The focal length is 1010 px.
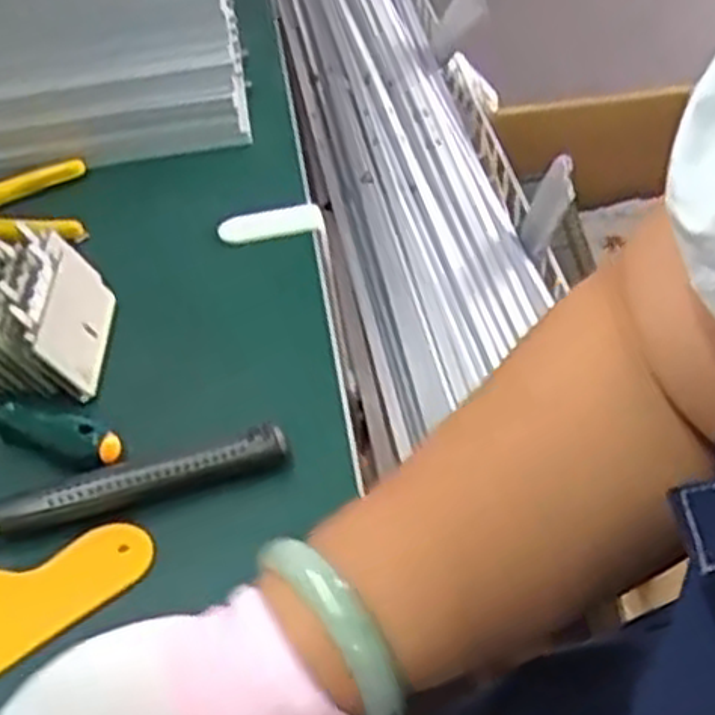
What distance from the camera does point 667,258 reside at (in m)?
0.361

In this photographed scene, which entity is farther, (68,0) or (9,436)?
(68,0)

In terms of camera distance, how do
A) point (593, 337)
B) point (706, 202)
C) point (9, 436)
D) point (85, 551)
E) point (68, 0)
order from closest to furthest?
point (706, 202) → point (593, 337) → point (85, 551) → point (9, 436) → point (68, 0)

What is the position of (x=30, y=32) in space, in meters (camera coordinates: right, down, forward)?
(-0.194, -0.190, 0.630)

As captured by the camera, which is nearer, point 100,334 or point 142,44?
point 100,334

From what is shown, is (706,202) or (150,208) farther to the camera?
(150,208)

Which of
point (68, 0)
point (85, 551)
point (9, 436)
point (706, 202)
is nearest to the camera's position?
point (706, 202)

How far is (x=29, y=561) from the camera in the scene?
1.447ft

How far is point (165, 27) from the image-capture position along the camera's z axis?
0.642 metres

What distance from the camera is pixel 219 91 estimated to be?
0.659 m

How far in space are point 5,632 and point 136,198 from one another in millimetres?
370

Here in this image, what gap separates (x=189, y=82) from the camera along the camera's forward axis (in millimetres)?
659

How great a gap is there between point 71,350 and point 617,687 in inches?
12.11

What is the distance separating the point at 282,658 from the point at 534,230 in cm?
56.4

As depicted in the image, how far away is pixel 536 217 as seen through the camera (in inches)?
32.09

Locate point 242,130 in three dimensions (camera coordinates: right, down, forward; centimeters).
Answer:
(-7.5, -14.6, 68.3)

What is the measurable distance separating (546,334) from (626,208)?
0.785 m

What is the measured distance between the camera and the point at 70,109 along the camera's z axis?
2.153 feet

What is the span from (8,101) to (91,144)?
2.13 inches

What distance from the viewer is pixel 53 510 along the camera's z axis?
44.3 centimetres

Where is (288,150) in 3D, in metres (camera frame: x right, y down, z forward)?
(-0.054, -0.160, 0.819)

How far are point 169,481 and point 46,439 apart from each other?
7.2 cm

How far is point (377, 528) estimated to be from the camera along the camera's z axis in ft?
1.096
